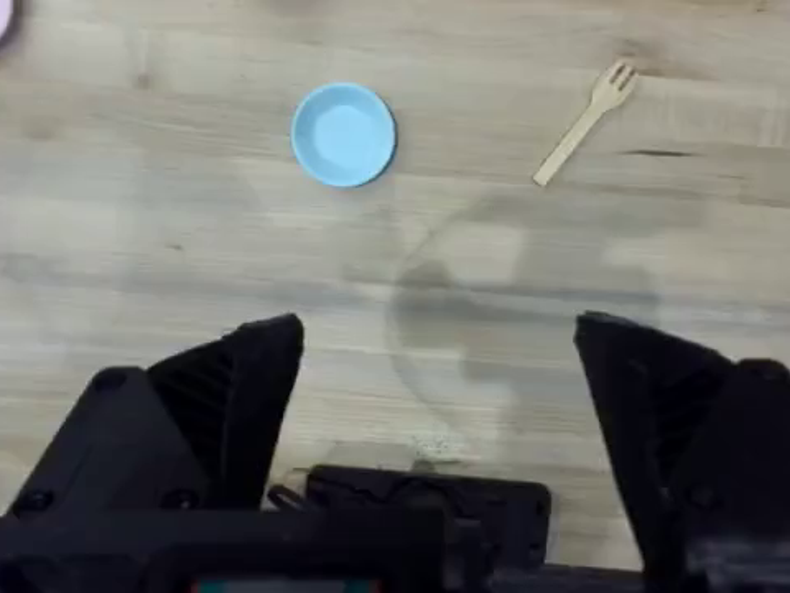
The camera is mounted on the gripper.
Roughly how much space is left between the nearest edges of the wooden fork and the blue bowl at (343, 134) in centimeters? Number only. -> 11
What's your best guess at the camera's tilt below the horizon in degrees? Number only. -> 82
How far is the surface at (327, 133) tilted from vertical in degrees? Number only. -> 89
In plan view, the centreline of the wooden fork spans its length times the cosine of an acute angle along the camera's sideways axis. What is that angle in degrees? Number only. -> 48
